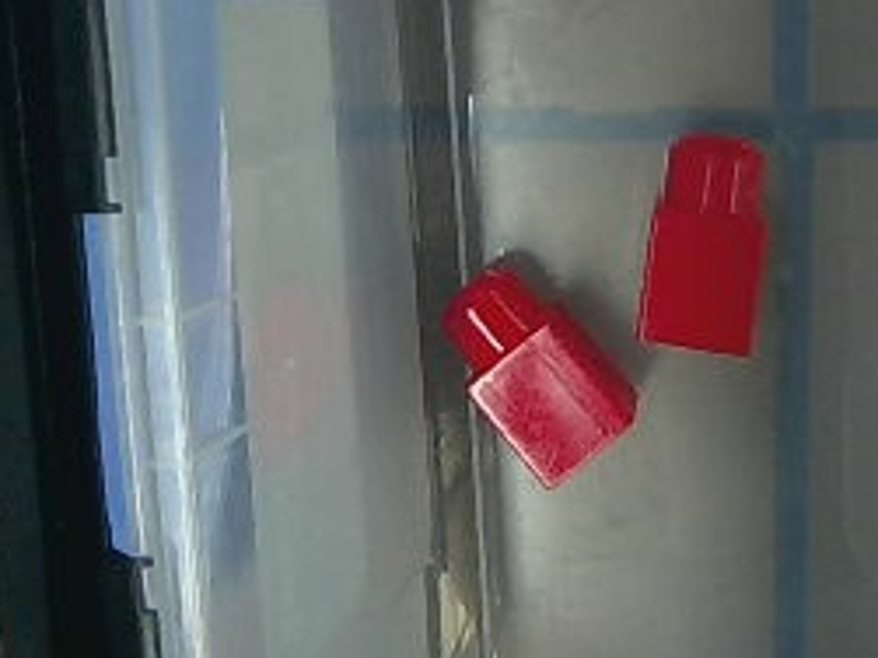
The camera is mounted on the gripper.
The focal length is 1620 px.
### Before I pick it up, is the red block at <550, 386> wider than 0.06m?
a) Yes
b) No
b)

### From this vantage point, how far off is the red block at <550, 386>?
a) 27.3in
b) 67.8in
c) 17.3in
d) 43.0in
c)

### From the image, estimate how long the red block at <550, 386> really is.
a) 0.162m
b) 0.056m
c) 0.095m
b)

